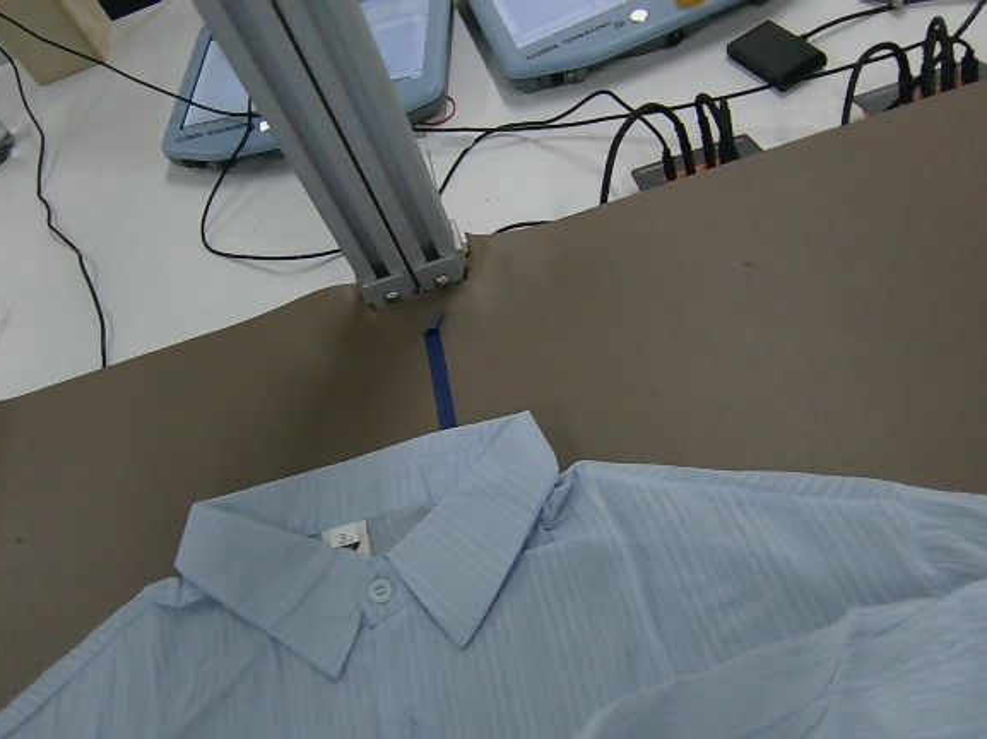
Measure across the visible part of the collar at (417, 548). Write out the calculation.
Physical size ≈ 17.1 cm
Edges: (226, 606), (537, 513)
Size in pixels = √((537 − 226)² + (606 − 513)²) = 325 px
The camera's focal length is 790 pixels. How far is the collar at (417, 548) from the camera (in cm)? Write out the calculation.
Depth = focal length × physical size ÷ size in pixels = 790 × 17.1 ÷ 325 = 41.6 cm
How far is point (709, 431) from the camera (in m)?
0.398
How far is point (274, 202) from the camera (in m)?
0.750
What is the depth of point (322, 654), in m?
0.391
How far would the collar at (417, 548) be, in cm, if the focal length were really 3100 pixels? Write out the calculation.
Depth = focal length × physical size ÷ size in pixels = 3100 × 17.1 ÷ 325 = 163.1 cm
